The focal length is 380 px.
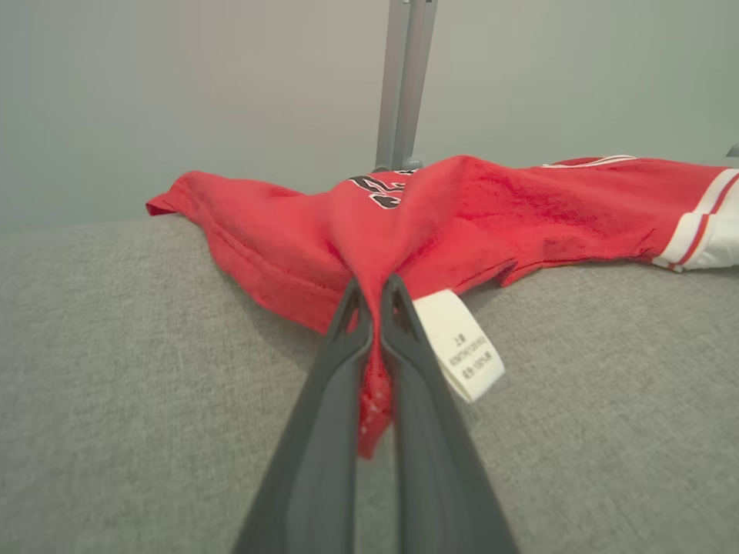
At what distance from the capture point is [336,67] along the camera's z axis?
48.7 centimetres

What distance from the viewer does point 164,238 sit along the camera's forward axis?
0.208m

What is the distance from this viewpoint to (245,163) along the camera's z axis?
1.720ft

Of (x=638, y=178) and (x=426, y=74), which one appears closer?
(x=638, y=178)

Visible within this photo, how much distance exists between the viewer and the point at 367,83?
51.6 centimetres

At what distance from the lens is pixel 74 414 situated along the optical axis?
0.406 feet

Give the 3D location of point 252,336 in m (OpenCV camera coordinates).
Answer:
(-0.048, 0.025, 0.155)

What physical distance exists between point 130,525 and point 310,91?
0.508 meters

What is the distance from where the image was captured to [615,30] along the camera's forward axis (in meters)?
0.600

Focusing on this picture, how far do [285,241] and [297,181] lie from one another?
446 millimetres

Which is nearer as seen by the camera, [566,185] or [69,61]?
[566,185]

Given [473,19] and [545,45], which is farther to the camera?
[545,45]

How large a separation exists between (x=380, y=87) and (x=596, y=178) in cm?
38.2

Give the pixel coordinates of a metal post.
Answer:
(403,78)

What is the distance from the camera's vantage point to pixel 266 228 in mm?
159

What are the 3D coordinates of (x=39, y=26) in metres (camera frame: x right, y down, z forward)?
(-0.341, -0.259, 0.355)

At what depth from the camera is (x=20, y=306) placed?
0.159m

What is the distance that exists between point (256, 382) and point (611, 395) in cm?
13.6
